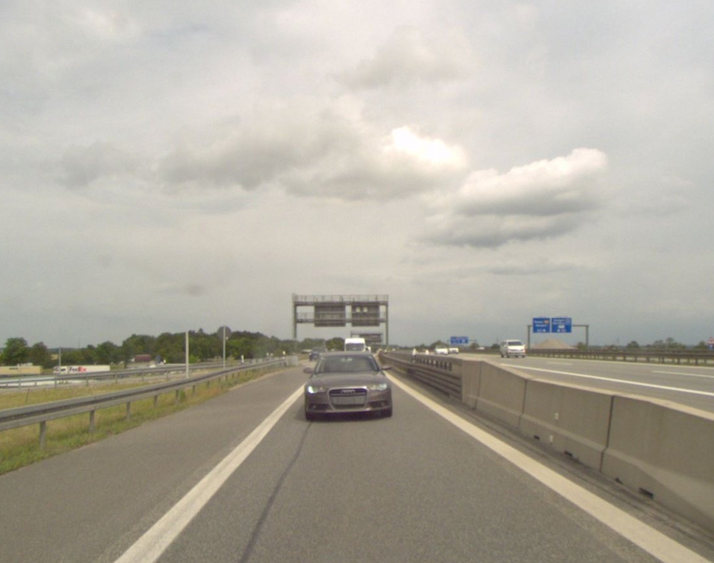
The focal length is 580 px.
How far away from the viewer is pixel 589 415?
282 inches

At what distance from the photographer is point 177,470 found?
803 centimetres

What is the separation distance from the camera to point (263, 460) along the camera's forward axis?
28.0ft

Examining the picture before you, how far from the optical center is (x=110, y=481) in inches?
291

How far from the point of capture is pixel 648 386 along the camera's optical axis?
64.4ft

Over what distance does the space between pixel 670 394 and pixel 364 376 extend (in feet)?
31.1

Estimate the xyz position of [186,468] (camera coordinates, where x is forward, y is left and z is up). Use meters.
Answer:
(8.17, 2.50, -2.71)

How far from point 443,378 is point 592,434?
37.2 ft

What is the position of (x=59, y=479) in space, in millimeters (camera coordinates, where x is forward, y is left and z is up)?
(7644, 4085, -2702)

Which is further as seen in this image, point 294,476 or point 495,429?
point 495,429

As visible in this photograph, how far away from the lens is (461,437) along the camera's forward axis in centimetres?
1010

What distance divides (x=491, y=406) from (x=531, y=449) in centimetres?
353

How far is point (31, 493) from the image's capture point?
687 centimetres

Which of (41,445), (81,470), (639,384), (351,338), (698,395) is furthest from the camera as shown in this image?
(351,338)

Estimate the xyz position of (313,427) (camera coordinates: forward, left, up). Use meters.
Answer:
(11.93, 0.92, -3.08)

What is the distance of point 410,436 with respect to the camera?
413 inches

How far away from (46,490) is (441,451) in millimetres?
5511

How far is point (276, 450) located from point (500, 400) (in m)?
4.80

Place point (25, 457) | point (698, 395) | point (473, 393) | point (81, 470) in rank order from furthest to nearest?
point (698, 395)
point (473, 393)
point (25, 457)
point (81, 470)

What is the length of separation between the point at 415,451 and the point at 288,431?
3.48 metres

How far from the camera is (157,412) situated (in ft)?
50.1

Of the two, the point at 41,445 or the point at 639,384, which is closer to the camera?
the point at 41,445

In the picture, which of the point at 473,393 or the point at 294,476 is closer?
the point at 294,476
